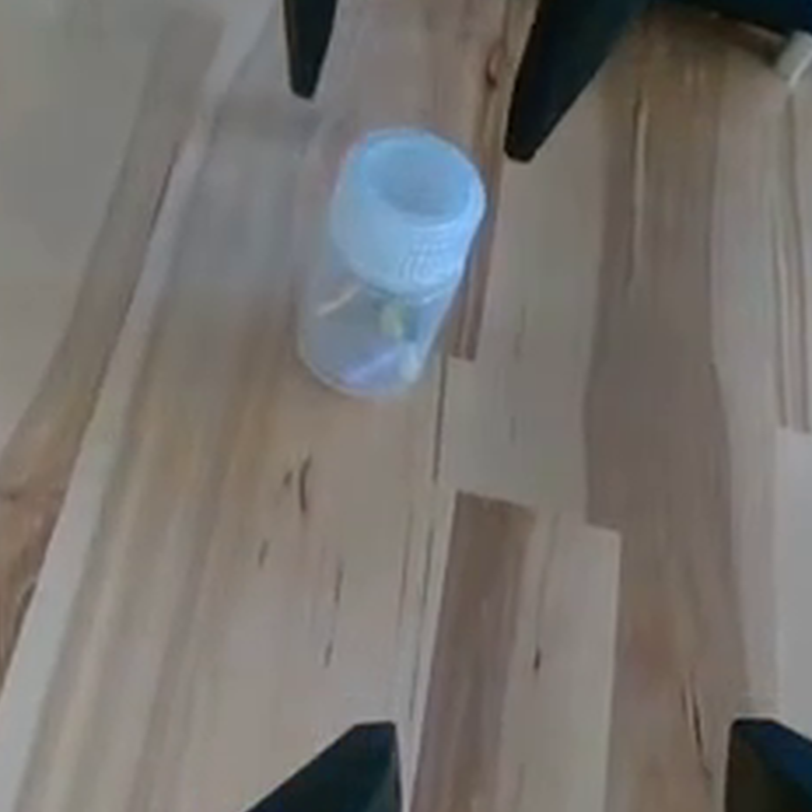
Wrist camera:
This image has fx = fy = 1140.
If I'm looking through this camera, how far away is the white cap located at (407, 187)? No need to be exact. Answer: around 24 cm
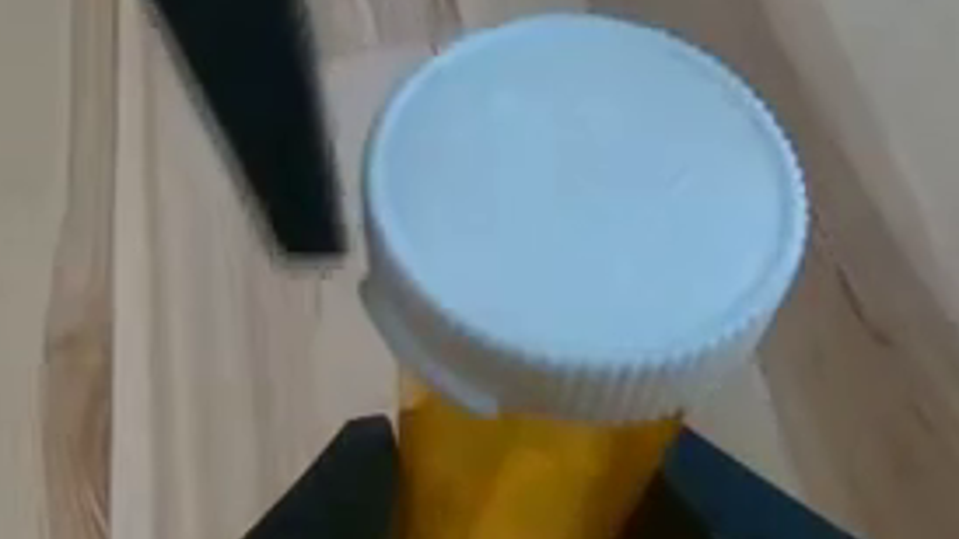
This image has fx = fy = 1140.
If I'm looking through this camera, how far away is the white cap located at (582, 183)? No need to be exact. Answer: around 7 cm
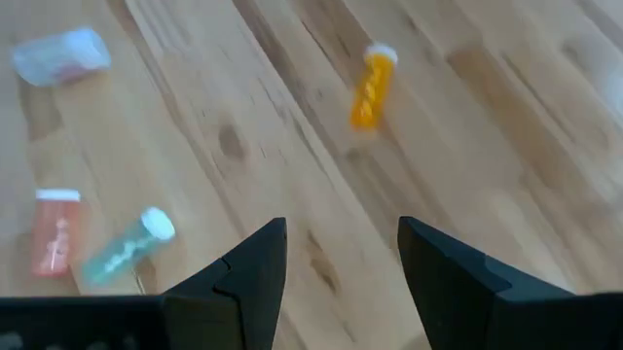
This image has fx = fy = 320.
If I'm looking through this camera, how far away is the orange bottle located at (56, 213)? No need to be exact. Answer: around 25 cm
